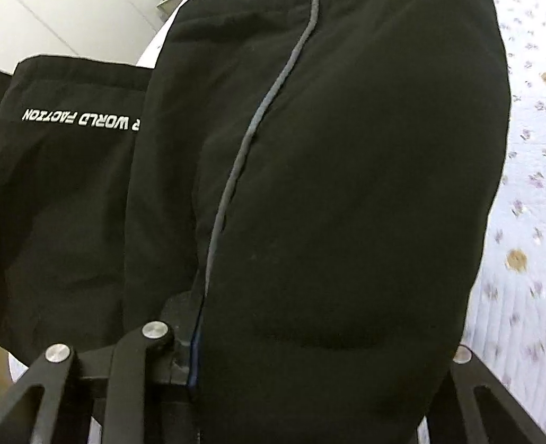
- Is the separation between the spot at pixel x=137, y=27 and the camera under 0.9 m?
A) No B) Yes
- A) No
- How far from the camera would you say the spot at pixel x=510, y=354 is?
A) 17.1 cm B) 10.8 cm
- A) 17.1 cm
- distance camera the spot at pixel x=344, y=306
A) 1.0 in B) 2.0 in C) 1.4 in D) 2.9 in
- D) 2.9 in
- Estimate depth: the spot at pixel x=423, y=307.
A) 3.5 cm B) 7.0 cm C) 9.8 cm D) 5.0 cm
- B) 7.0 cm
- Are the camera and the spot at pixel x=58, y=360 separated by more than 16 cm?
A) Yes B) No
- B) No
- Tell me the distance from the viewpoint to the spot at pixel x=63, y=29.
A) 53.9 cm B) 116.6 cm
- B) 116.6 cm
